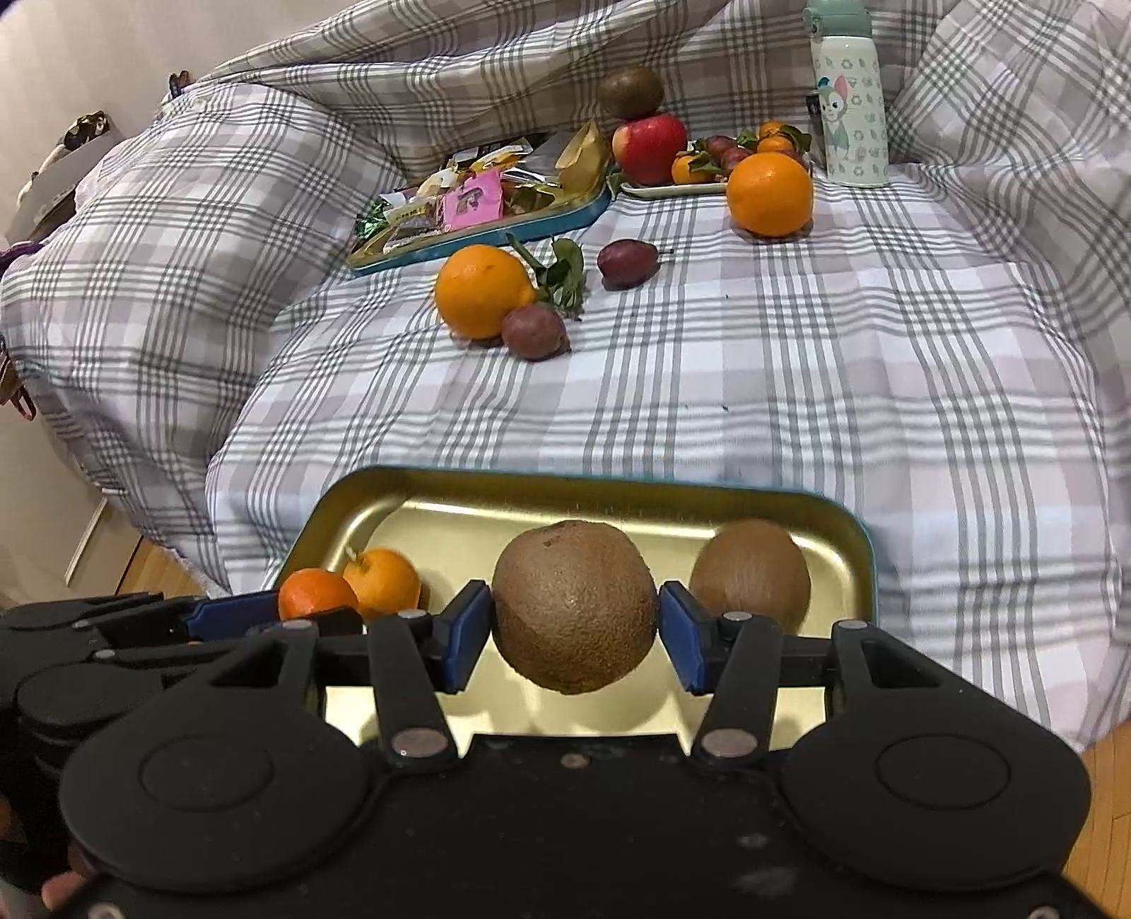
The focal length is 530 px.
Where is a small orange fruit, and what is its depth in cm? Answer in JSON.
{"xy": [481, 282], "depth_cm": 34.0}
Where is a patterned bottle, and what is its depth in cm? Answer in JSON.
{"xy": [854, 148], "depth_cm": 36.7}
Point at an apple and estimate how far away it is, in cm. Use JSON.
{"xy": [645, 145], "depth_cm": 43.4}
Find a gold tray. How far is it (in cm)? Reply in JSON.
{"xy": [453, 522], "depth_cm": 30.5}
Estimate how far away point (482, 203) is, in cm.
48.0
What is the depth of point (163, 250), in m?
0.393
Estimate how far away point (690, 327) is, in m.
0.329
